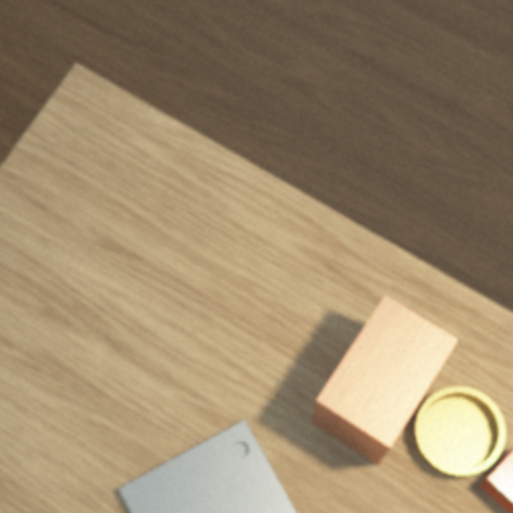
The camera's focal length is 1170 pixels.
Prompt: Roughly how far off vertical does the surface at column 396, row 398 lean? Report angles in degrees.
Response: 90

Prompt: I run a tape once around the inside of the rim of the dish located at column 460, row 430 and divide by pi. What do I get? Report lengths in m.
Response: 0.063

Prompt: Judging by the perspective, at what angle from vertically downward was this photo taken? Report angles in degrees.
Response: 18

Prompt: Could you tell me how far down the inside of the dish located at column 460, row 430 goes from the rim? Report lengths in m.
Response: 0.022

